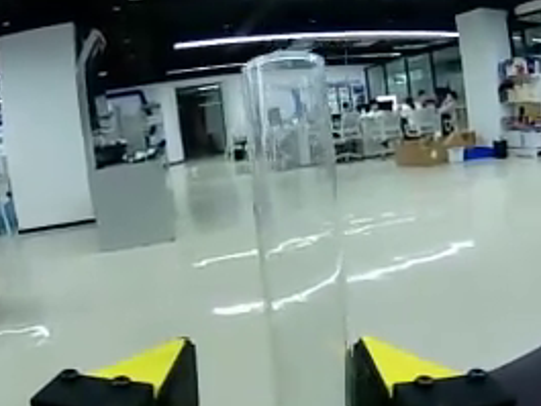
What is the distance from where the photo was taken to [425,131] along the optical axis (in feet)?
19.312

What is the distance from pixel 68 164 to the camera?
4531 mm

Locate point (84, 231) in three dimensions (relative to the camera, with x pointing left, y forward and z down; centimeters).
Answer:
(194.5, 423.0, 31.0)

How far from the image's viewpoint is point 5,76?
4.224 meters

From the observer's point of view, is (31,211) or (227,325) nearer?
(227,325)

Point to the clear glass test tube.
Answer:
[299,223]

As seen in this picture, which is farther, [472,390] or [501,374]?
[501,374]

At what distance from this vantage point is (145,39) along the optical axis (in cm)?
528.3

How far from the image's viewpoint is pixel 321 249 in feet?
0.335

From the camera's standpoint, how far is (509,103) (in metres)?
5.606

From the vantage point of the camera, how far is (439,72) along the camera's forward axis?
228.77 inches

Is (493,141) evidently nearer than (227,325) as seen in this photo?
No

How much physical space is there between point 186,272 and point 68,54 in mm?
3176

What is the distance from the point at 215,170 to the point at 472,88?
3906mm

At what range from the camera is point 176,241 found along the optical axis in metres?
3.678

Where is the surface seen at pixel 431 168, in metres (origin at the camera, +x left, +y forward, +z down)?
(-2.122, 5.408, -0.450)

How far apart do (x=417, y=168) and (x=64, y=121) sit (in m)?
4.450

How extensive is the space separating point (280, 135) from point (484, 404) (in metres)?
0.077
